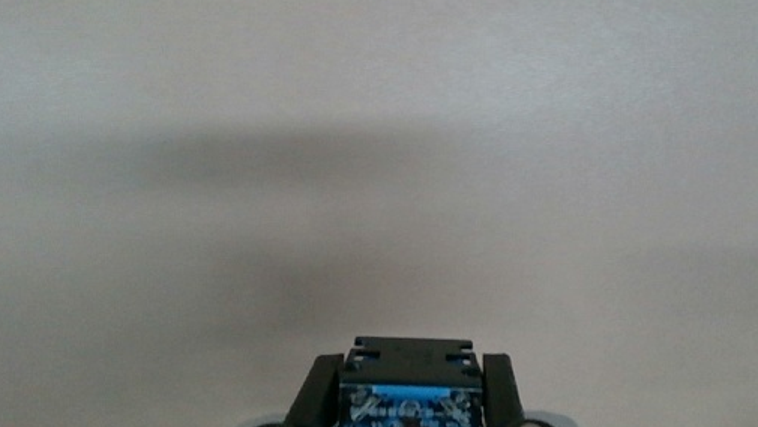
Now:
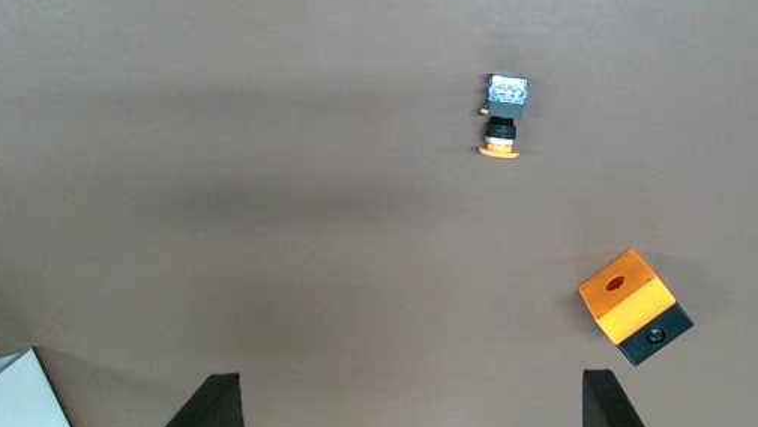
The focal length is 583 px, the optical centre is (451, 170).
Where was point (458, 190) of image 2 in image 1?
out of view
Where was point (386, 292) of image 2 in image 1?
out of view
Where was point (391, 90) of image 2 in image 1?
[344, 298]
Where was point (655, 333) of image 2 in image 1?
out of view
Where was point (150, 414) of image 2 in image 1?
out of view
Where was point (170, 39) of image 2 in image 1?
out of view
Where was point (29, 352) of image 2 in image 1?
out of view
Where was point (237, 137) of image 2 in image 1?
[67, 391]
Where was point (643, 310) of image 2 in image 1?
out of view
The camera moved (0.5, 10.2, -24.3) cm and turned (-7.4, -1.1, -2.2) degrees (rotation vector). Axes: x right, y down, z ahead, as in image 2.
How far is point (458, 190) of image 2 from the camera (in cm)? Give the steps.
Same point in image 1: out of view, so can't triangulate
Depth by eye: about 58.4 cm
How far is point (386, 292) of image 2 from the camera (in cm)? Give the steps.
Same point in image 1: out of view, so can't triangulate
Depth by eye: about 60.8 cm
